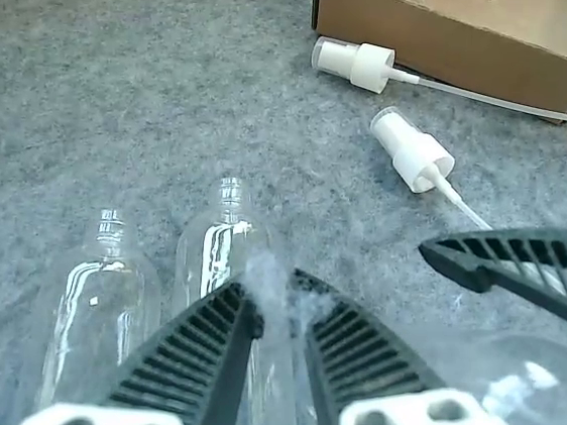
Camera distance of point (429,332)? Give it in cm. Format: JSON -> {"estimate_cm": 17.5}
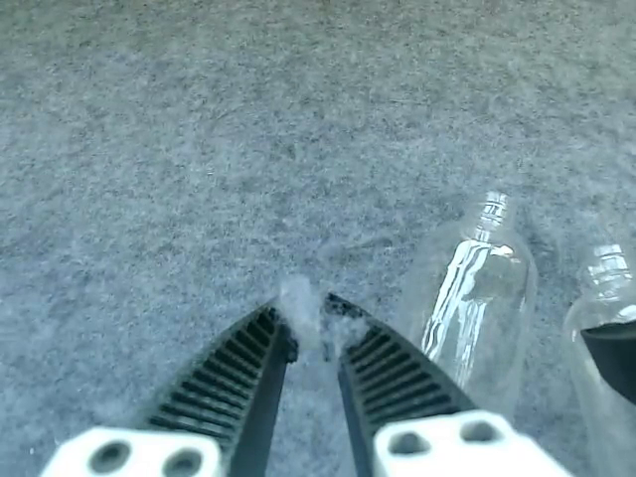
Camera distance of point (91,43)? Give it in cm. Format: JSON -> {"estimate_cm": 25.0}
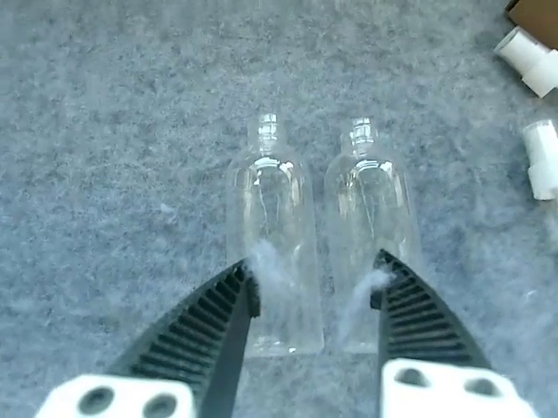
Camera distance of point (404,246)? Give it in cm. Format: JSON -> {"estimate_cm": 20.1}
